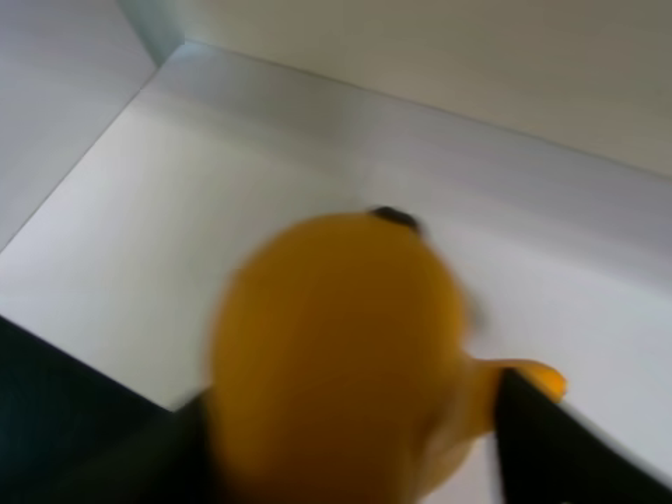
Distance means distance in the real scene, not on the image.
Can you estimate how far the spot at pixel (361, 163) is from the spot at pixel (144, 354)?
Approx. 5.6 in
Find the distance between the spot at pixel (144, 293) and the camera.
Approx. 8.8 in
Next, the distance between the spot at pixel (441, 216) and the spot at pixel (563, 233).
Approx. 2.2 in
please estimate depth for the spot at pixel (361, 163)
Approx. 9.5 in
